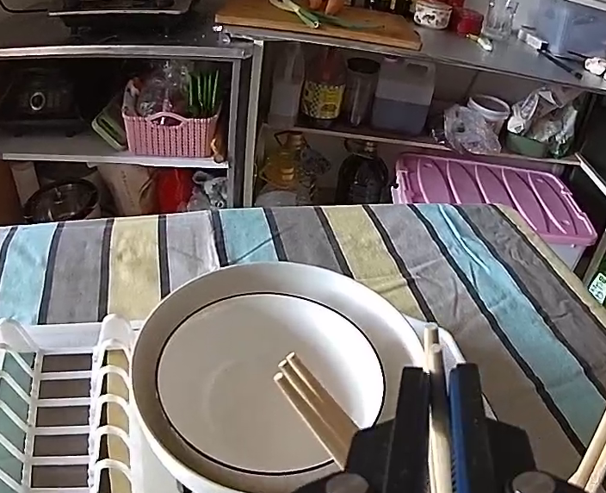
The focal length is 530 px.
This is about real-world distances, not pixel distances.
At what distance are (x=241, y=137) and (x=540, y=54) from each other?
31.77 inches

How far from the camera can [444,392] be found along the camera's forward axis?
0.114 meters

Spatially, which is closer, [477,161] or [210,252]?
[210,252]

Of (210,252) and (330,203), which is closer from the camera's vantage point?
(210,252)

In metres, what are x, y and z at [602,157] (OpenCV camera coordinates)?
(0.911, -0.281, 1.426)

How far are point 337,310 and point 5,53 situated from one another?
107.1cm

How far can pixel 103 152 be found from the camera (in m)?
1.169

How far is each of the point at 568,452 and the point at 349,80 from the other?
1262 millimetres

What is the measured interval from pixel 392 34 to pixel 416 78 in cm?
34.7

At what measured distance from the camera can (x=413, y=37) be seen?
1064 millimetres

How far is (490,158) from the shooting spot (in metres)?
1.528

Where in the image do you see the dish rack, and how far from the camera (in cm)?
(12, 479), 25.4 cm

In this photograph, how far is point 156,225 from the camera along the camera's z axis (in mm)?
481

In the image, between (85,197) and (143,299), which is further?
(85,197)

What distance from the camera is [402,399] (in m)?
0.104

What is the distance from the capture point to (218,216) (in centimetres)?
50.1

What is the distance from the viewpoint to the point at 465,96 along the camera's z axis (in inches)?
60.95

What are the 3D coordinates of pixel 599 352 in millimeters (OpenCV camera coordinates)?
(243, 91, 386)
